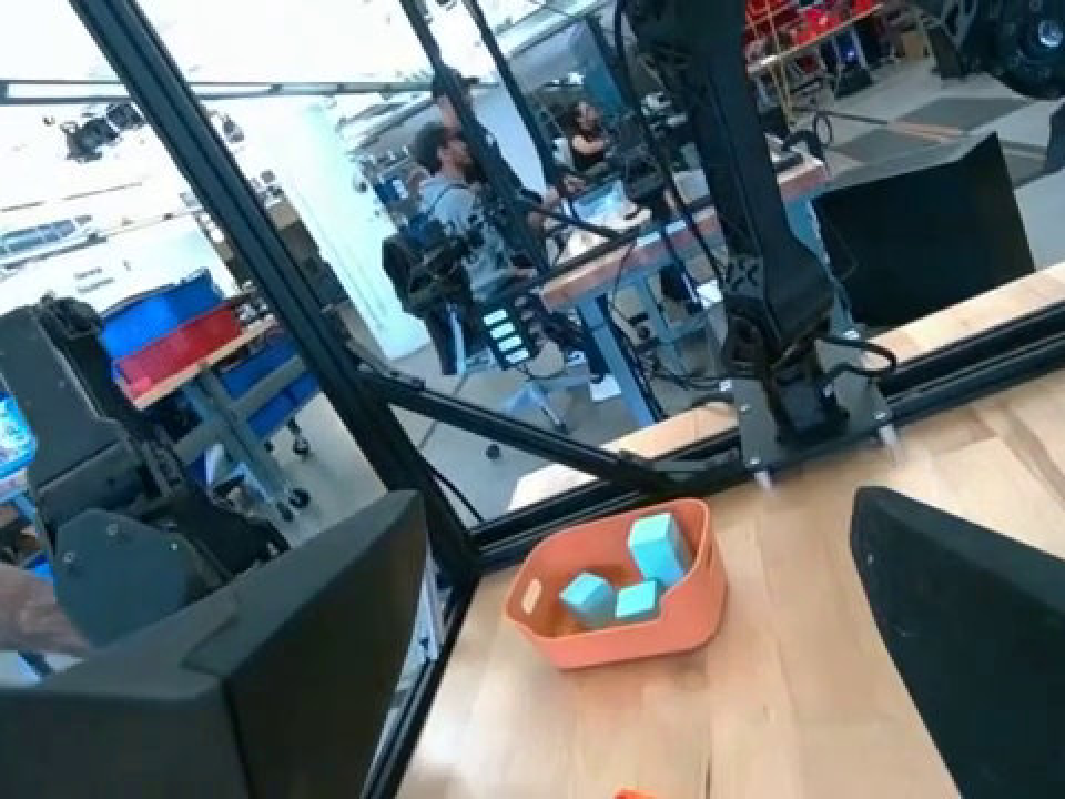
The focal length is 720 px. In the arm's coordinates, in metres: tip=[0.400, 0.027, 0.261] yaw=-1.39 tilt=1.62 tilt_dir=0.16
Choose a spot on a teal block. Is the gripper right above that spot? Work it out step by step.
Teal block: at (657, 544)
Going straight down, the gripper lands: below the picture
Offset right in the picture ≈ -0.051 m
Offset up in the picture ≈ 0.347 m
Picture right, in the arm's axes = (cos(yaw), sin(yaw)) = (cos(-1.39), sin(-1.39)) = (0.180, -0.984)
Picture up, in the arm's axes = (-sin(yaw), cos(yaw)) = (0.984, 0.180)
Move = offset right × picture right + offset up × picture up = -0.051 × (0.180, -0.984) + 0.347 × (0.984, 0.180) = (0.332, 0.113) m
Target = tip + move = (0.400, 0.027) + (0.332, 0.113) = (0.732, 0.140) m
Length of the move = √(0.332² + 0.113²) = 0.351 m
Lined up (within 0.02 m)? 0.351 ≥ 0.02, so no
